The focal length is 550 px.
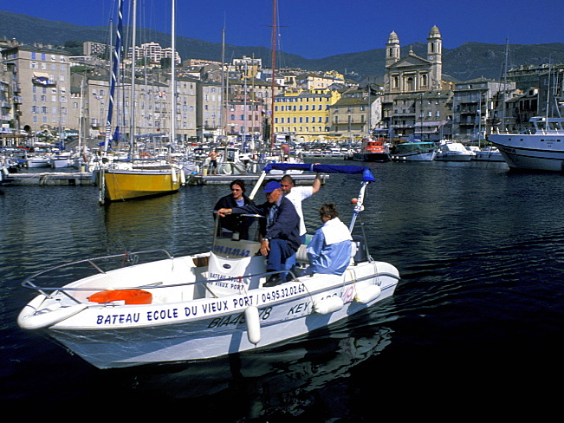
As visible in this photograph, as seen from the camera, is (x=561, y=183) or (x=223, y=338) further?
(x=561, y=183)

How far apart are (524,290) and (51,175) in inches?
1672

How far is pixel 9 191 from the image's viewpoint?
40.4 meters

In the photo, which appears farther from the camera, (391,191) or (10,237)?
(391,191)

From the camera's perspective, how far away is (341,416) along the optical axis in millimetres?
8085

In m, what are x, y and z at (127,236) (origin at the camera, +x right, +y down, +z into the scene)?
(-6.43, 1.03, 22.68)

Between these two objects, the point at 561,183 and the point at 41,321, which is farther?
the point at 561,183

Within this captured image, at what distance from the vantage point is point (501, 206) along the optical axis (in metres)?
32.9

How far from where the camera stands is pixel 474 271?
1626cm

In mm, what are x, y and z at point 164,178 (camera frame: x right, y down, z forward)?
(-8251, -2272, 38008)

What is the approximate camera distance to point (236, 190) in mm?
10987

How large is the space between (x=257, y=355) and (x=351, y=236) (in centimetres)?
341

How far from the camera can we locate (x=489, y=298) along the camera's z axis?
13647 millimetres

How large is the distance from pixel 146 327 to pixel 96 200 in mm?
28920

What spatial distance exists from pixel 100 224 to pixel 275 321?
1821 cm

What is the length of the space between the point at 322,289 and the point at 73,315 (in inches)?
177

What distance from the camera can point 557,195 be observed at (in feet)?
131

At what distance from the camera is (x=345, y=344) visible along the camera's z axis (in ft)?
34.6

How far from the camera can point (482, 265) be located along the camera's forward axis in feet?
55.9

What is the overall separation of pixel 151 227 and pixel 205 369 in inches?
657

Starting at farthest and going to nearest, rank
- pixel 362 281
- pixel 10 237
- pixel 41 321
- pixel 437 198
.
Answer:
pixel 437 198
pixel 10 237
pixel 362 281
pixel 41 321

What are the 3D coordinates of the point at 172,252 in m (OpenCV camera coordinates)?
(-3.89, 1.46, 19.47)

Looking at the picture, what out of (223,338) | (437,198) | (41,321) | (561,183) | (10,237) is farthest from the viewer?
(561,183)
